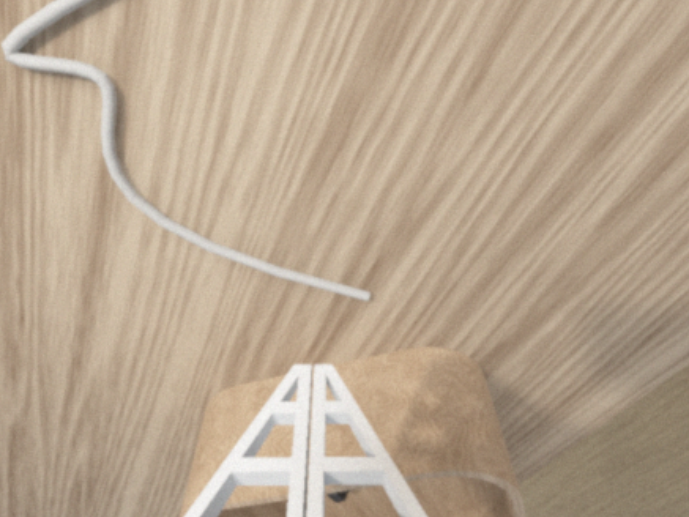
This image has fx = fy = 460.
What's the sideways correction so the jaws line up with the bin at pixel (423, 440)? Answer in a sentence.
The lateral move that lines the hand up with the bin is 48 millimetres to the right.
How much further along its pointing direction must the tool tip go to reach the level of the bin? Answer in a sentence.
The fingertips would draw even with the bin after a forward move of 31 millimetres.
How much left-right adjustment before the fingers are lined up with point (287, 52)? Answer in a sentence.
Relative to the jaws, the side-to-side position of point (287, 52) is 11 millimetres to the left.
